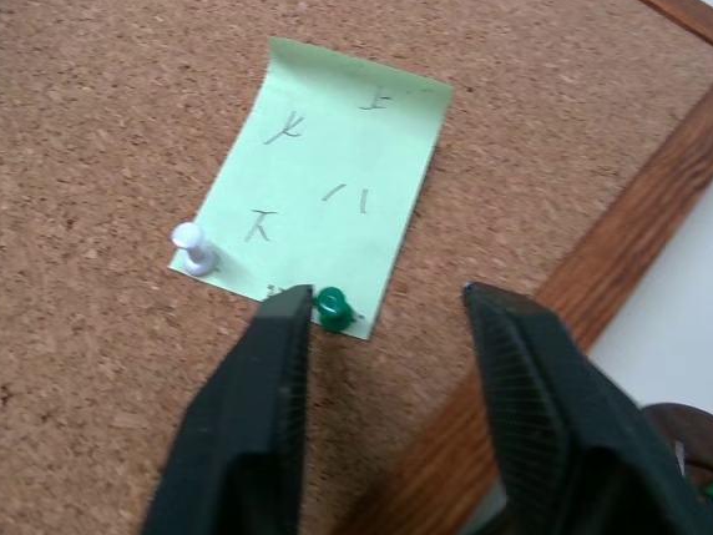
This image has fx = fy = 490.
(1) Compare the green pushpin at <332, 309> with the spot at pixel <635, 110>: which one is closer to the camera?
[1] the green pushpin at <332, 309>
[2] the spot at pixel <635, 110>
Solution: [1] the green pushpin at <332, 309>
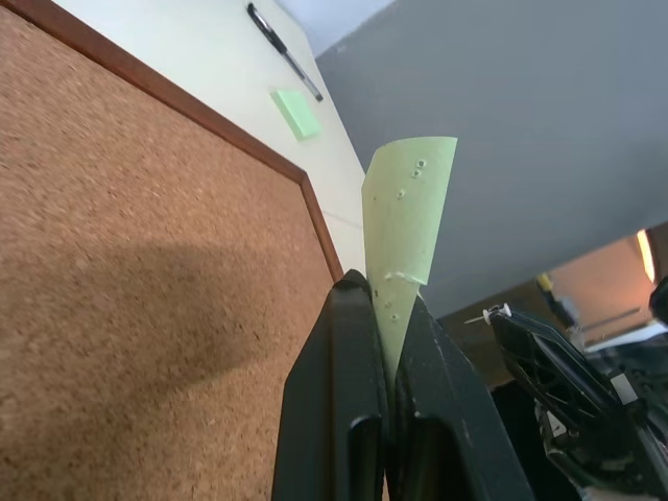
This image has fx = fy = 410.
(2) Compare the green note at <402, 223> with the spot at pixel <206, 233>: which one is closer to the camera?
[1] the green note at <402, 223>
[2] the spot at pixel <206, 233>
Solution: [1] the green note at <402, 223>
